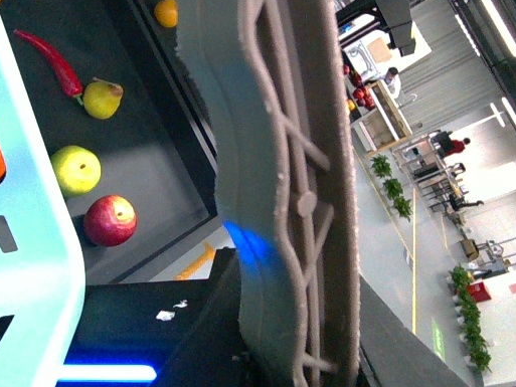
- width of the red fruit near (110, 217): 83 mm.
- direct distance the red fruit near (110, 217)–the teal basket near (5, 266): 403 mm.
